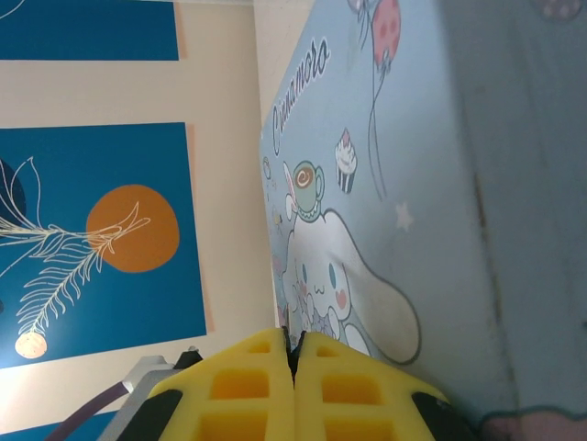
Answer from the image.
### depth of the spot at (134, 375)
6.2 inches

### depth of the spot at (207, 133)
26.1 inches

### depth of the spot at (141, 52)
24.4 inches

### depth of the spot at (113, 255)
25.7 inches

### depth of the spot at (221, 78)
25.8 inches

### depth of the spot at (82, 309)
25.7 inches

